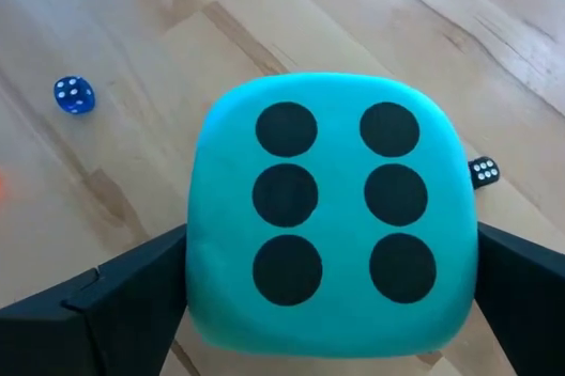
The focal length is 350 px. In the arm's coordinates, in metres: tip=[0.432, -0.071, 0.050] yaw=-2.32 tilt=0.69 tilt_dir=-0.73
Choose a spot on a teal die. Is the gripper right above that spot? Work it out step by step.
Teal die: pixel (331, 209)
Spot straight below the gripper: (337, 241)
Offset right in the image ≈ -0.003 m
Offset up in the image ≈ 0.004 m
Image right, in the arm's axes = (cos(yaw), sin(yaw)) = (cos(-2.32), sin(-2.32)) = (-0.681, -0.732)
Image up, in the arm's axes = (-sin(yaw), cos(yaw)) = (0.732, -0.681)
Move = offset right × image right + offset up × image up = -0.003 × (-0.681, -0.732) + 0.004 × (0.732, -0.681) = (0.005, -0.001) m
New position = tip + move = (0.432, -0.071) + (0.005, -0.001) = (0.437, -0.072) m
Distance to move = √(0.005² + (-0.001)²) = 0.005 m
Lined up (within 0.02 m)? 0.005 < 0.02, so yes
